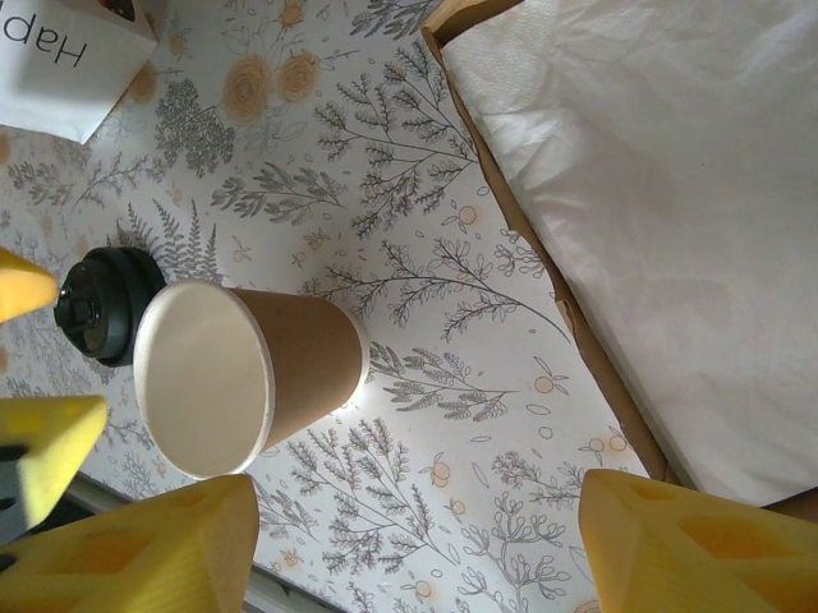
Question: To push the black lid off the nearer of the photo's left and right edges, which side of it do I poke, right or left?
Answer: Right.

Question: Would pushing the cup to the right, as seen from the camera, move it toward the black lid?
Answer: No.

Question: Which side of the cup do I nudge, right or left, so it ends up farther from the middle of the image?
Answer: Right.

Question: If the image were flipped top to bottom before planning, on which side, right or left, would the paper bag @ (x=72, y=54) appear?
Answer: Left.

